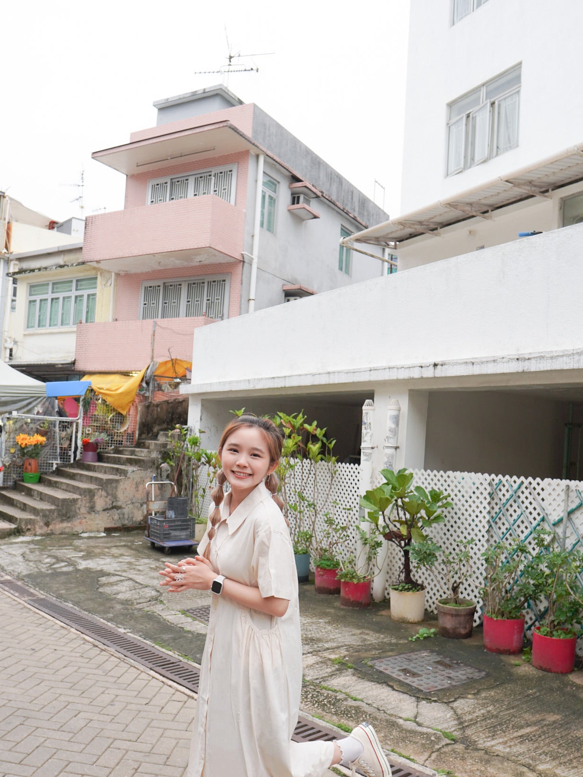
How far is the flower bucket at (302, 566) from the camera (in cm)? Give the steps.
Endpoints: (302, 553), (302, 582)
Real span ≈ 38.4 cm
Apparent span = 582 - 553 = 29 px
Focal length ≈ 670 px
Depth = focal length · real span / apparent span = 670 · 38.4 / 29 = 887.2 cm
